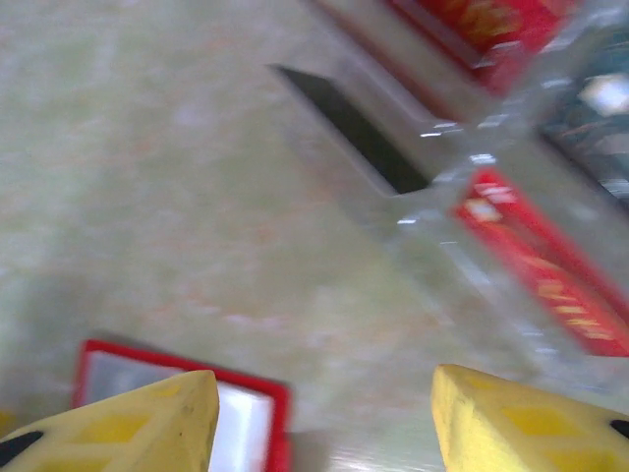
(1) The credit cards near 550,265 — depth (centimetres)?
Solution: The credit cards near 550,265 sits about 14.7 cm away.
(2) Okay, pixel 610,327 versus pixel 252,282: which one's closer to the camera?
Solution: That would be pixel 610,327.
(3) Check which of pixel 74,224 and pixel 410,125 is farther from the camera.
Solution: Pixel 74,224 sits farther back.
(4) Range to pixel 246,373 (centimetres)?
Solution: It's about 24.1 cm away.
